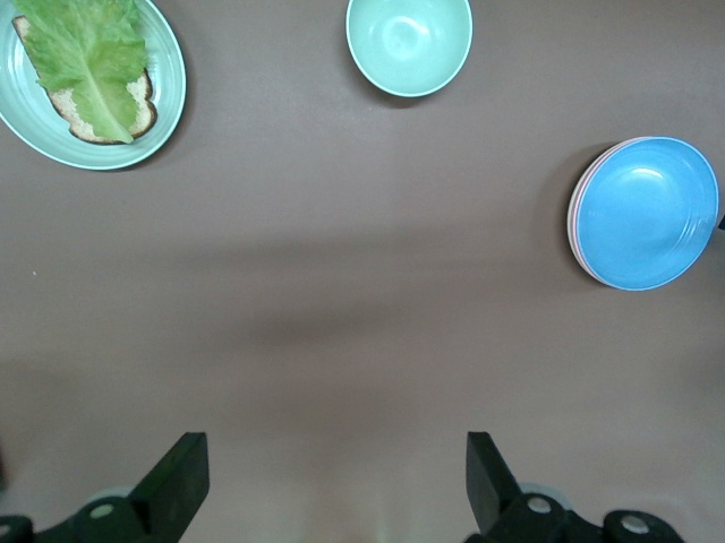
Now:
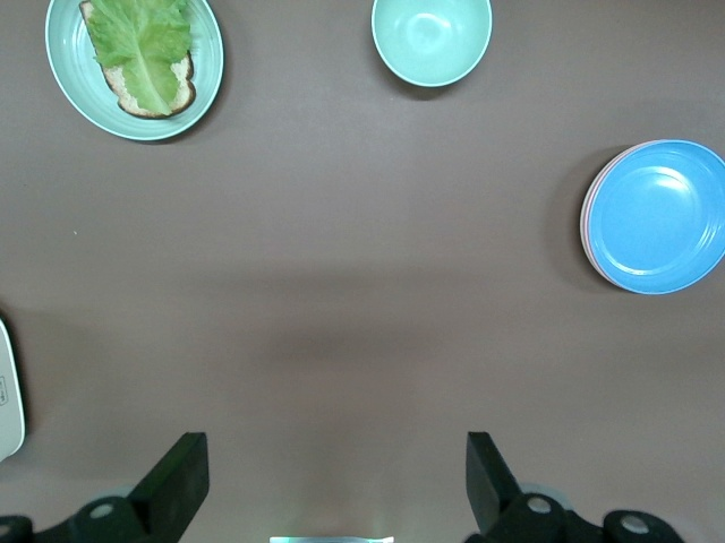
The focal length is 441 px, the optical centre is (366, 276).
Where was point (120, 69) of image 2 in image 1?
[69, 92]
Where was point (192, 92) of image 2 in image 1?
[152, 113]
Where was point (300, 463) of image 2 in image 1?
[301, 486]
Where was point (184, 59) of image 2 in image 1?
[140, 77]
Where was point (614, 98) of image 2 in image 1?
[595, 96]
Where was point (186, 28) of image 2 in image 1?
[140, 44]
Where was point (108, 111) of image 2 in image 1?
[59, 139]
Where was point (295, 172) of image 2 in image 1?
[272, 192]
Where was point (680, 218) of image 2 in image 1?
[662, 213]
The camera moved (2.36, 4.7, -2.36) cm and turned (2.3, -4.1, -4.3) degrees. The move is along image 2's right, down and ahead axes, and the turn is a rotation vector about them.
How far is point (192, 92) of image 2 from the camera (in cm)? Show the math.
In image 1: (152, 113)
Lens distortion: small
Without the rotation = (152, 113) rotated by (-2.3, 4.1, 4.3) degrees = (204, 124)
Disparity in y = 124 - 92 = 32 px
Pixels from centre = 124 - 276 = -152 px
Depth = (focal length × move down - pixels from centre × move ahead) / disparity = (441 × 4.7 - (-152) × (-2.36)) / 32 = (2072.7 - 358.72) / 32 = 1713.98 / 32 = 53.6 cm
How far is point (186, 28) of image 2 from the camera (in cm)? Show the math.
In image 1: (140, 44)
Lens distortion: small
Without the rotation = (140, 44) rotated by (-2.3, 4.1, 4.3) degrees = (199, 59)
Disparity in y = 59 - 28 = 31 px
Pixels from centre = 59 - 276 = -217 px
Depth = (focal length × move down - pixels from centre × move ahead) / disparity = (441 × 4.7 - (-217) × (-2.36)) / 31 = (2072.7 - 512.12) / 31 = 1560.58 / 31 = 50.3 cm
